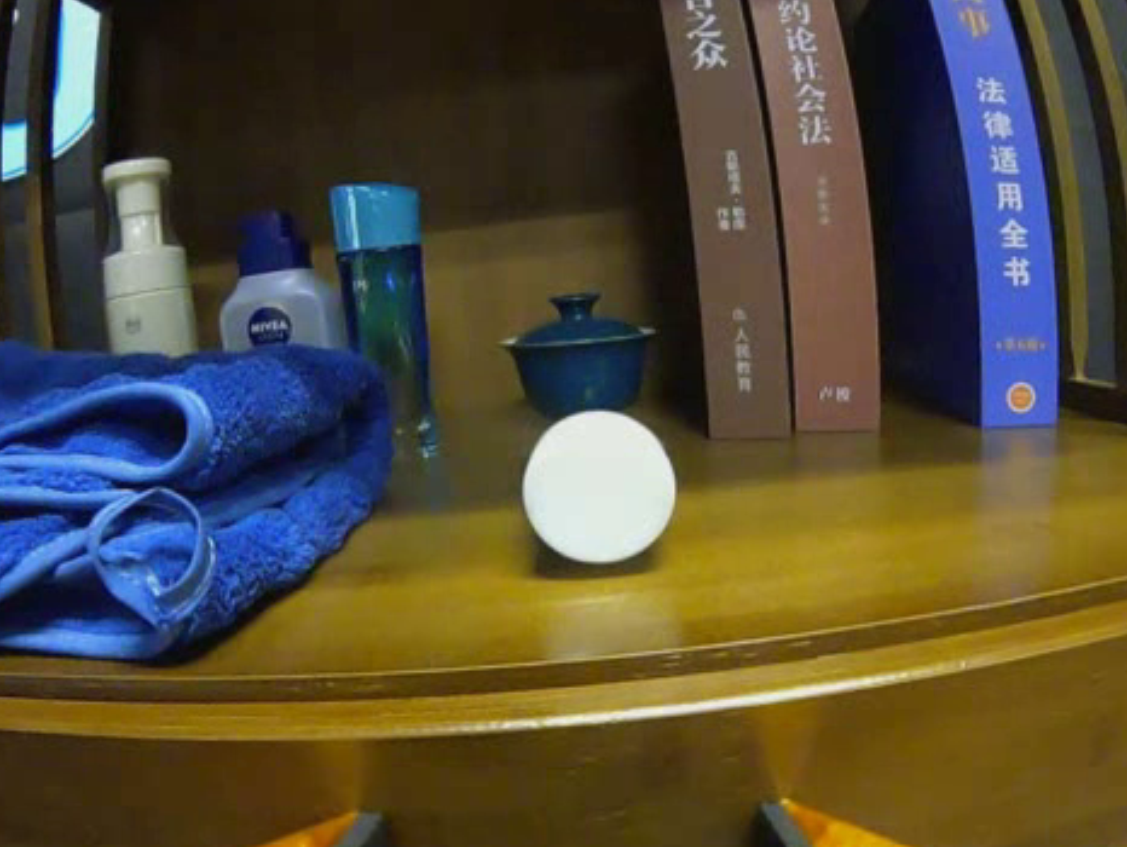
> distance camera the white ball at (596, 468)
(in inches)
7.2 in
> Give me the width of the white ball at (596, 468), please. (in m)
0.035 m
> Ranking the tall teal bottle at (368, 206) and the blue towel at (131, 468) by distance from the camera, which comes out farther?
the tall teal bottle
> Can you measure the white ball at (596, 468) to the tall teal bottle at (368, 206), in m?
0.216 m
